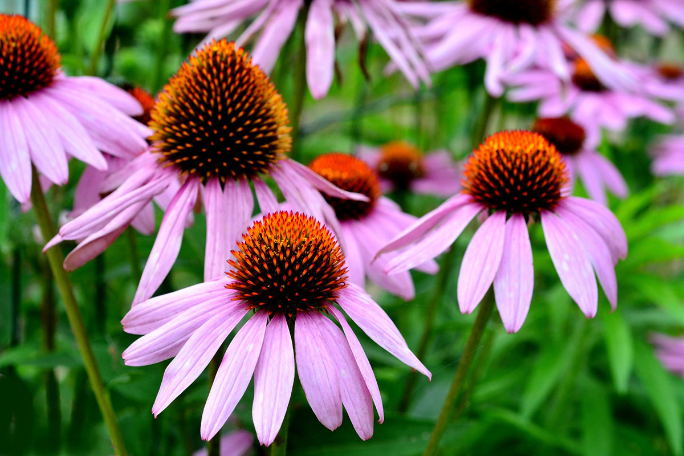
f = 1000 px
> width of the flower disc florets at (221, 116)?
41 mm.
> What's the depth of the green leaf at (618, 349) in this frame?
463 mm.
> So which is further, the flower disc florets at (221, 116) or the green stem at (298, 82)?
The green stem.
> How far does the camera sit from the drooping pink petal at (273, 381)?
259 mm.
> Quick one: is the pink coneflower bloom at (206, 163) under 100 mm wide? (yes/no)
Yes.
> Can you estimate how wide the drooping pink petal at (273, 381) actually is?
10 mm.
